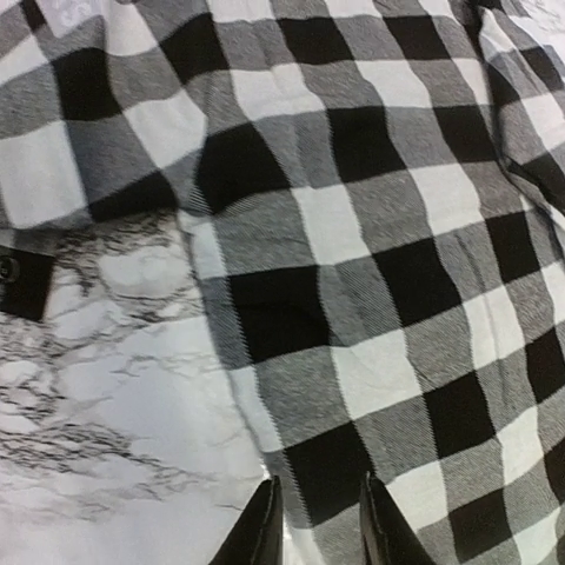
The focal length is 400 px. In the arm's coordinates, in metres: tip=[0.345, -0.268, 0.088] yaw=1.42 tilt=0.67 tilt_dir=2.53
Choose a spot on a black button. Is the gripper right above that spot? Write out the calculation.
Black button: pixel (6, 267)
Spot straight below the gripper: (267, 441)
Gap right in the picture ≈ -0.119 m
Gap up in the picture ≈ 0.071 m
Picture right, in the arm's axes = (cos(yaw), sin(yaw)) = (cos(1.42), sin(1.42)) = (0.150, 0.989)
Picture up, in the arm's axes = (-sin(yaw), cos(yaw)) = (-0.989, 0.150)
Move = gap right * picture right + gap up * picture up = -0.119 * (0.150, 0.989) + 0.071 * (-0.989, 0.150) = (-0.088, -0.107) m
Goal = tip + move = (0.345, -0.268) + (-0.088, -0.107) = (0.257, -0.375) m
Distance to move = sqrt((-0.088)^2 + (-0.107)^2) = 0.139 m
Lined up (within 0.02 m)? 0.139 >= 0.02, so no
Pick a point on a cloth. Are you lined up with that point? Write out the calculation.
Cloth: pixel (383, 220)
Spot straight below the gripper: (267, 441)
Gap right in the picture ≈ 0.059 m
Gap up in the picture ≈ 0.102 m
Picture right, in the arm's axes = (cos(yaw), sin(yaw)) = (cos(1.42), sin(1.42)) = (0.150, 0.989)
Picture up, in the arm's axes = (-sin(yaw), cos(yaw)) = (-0.989, 0.150)
Move = gap right * picture right + gap up * picture up = 0.059 * (0.150, 0.989) + 0.102 * (-0.989, 0.150) = (-0.092, 0.074) m
Goal = tip + move = (0.345, -0.268) + (-0.092, 0.074) = (0.253, -0.194) m
Distance to move = sqrt((-0.092)^2 + 0.074^2) = 0.118 m
Lined up (within 0.02 m)? 0.118 >= 0.02, so no
